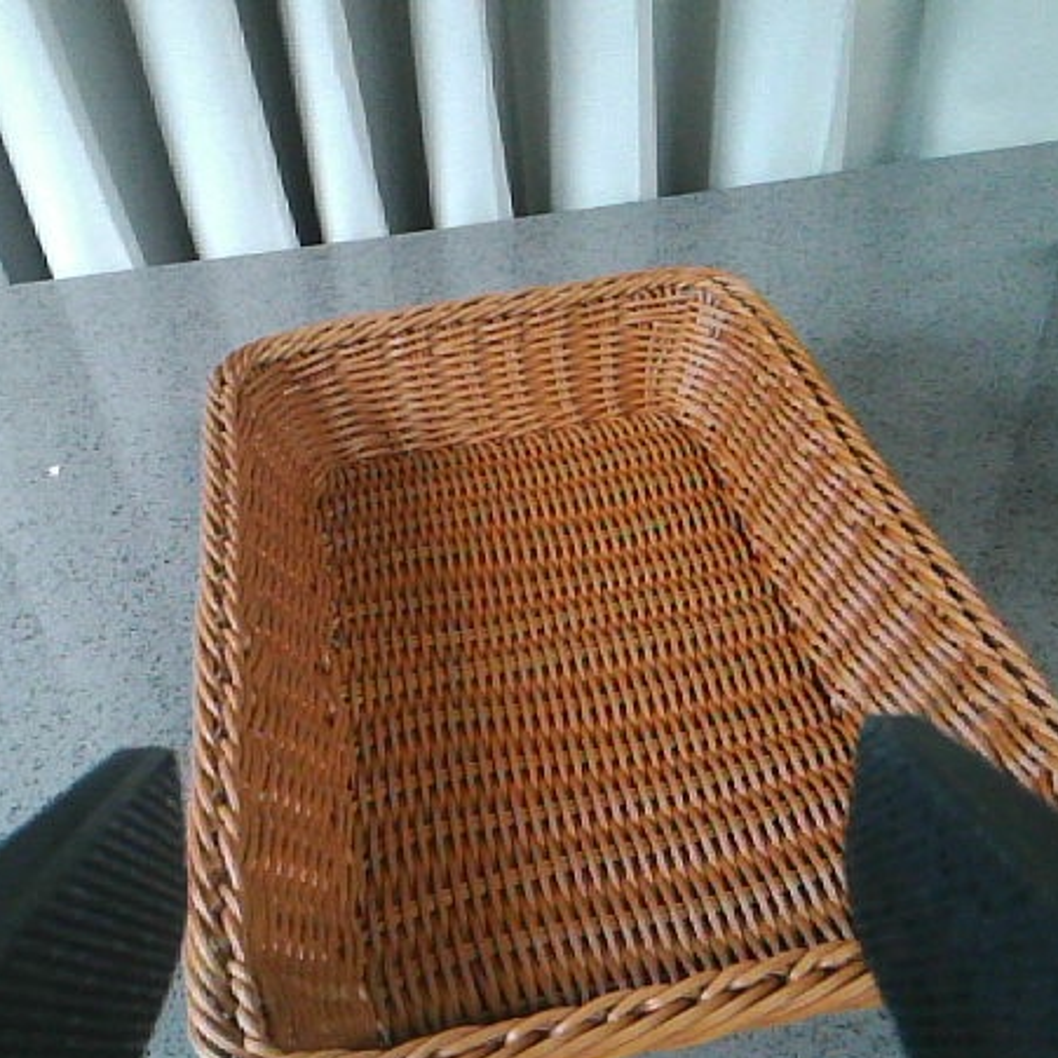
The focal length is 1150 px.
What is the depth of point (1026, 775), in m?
0.326
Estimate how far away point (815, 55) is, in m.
0.691
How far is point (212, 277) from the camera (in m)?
0.689
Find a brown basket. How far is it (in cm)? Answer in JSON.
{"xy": [568, 585], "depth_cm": 45.2}
